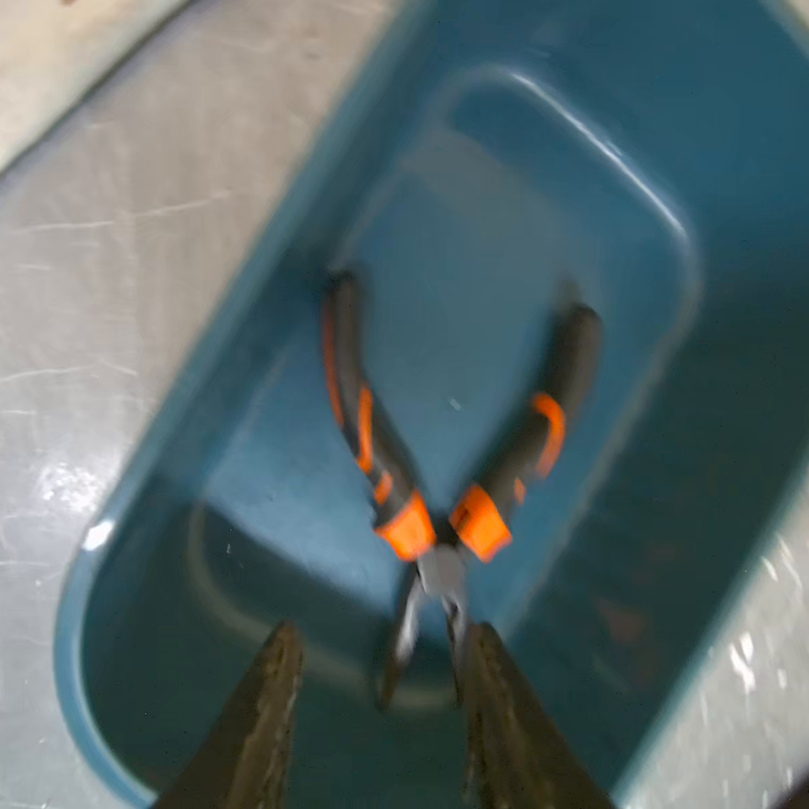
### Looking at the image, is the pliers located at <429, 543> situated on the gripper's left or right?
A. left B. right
B. right

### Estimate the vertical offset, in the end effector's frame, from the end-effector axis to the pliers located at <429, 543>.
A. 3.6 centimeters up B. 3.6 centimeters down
B. 3.6 centimeters down

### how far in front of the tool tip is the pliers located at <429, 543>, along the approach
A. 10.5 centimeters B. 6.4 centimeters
B. 6.4 centimeters

